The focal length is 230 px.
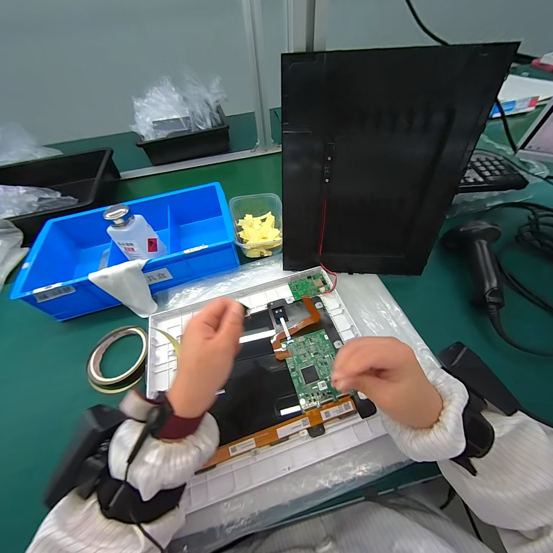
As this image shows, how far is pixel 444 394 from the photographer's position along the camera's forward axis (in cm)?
21.4

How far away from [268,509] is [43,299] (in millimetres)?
440

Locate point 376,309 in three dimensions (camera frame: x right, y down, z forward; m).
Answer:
(0.162, 0.053, 0.379)

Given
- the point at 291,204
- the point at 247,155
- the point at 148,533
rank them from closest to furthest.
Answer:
the point at 148,533 < the point at 291,204 < the point at 247,155

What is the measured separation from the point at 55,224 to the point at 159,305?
280 mm

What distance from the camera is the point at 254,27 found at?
540mm

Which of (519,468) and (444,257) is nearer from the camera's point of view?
(519,468)

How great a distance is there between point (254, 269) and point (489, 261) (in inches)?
15.32

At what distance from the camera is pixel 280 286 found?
0.41 m

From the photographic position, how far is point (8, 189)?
0.57m

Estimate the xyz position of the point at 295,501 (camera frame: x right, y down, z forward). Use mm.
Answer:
(20, 242, 251)

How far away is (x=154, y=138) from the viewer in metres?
0.73

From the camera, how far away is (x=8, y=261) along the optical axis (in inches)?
20.17

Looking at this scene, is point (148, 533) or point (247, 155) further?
point (247, 155)

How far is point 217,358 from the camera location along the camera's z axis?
0.695 ft

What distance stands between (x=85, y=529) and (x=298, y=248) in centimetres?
37.1

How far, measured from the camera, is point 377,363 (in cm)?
19.6

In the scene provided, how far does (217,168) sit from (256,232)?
0.53 metres

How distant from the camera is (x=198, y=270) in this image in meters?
0.43

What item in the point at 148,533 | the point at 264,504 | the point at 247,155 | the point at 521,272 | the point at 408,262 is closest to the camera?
the point at 148,533

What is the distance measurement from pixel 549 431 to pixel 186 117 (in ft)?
3.32

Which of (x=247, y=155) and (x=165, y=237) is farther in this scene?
(x=247, y=155)

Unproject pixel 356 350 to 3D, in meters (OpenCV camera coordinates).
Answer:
(0.071, 0.066, 0.208)
